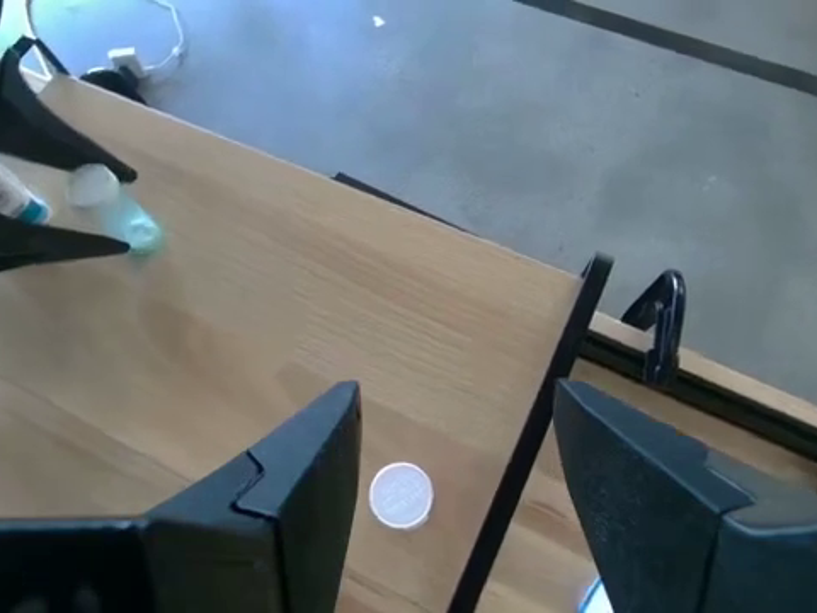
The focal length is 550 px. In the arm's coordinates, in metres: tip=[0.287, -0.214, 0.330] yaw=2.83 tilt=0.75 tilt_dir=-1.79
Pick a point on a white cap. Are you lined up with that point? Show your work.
White cap: pixel (400, 491)
Spot straight below the gripper: (466, 480)
Error right in the image ≈ -0.028 m
Error up in the image ≈ -0.009 m
Image right, in the arm's axes = (cos(yaw), sin(yaw)) = (cos(2.83), sin(2.83)) = (-0.952, 0.307)
Image up, in the arm's axes = (-sin(yaw), cos(yaw)) = (-0.307, -0.952)
Move = error right × image right + error up × image up = -0.028 × (-0.952, 0.307) + (-0.009) × (-0.307, -0.952) = (0.029, 0.000) m
Goal = tip + move = (0.287, -0.214) + (0.029, 0.000) = (0.316, -0.214) m
Distance to move = √(0.029² + 0.000²) = 0.029 m
Lined up (within 0.02 m)? 0.029 ≥ 0.02, so no
